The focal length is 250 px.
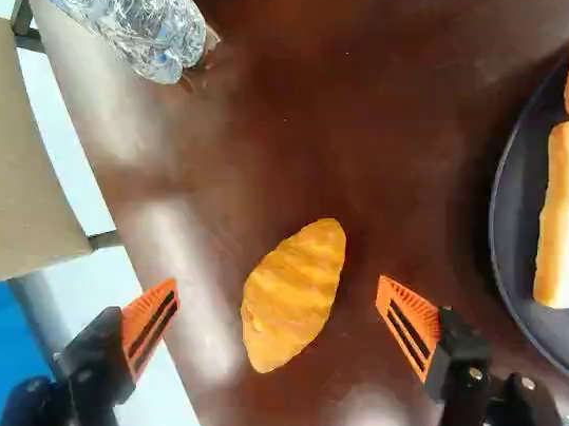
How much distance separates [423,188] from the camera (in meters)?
0.178

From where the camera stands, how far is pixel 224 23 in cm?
20.3

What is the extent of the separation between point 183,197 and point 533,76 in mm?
262

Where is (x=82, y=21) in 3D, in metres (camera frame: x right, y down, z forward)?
(-0.152, -0.144, 0.191)

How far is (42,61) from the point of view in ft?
3.860

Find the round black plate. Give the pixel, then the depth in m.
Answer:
(512, 211), 0.161 m

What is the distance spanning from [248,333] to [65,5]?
0.281 m

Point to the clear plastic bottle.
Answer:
(146,26)

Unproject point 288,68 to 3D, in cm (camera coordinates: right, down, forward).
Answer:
(0.3, -10.7, 19.4)

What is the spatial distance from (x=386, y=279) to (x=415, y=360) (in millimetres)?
52

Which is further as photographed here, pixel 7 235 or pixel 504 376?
pixel 7 235

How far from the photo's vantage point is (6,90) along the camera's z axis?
0.413m

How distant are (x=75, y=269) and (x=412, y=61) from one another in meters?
1.704

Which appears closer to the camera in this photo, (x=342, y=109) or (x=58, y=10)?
(x=342, y=109)

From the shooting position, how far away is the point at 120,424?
1.408 m

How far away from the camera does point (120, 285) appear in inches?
48.25

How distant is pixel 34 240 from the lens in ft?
1.288

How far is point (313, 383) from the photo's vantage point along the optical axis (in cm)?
21.4

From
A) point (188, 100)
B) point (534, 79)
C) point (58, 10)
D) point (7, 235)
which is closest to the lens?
point (534, 79)
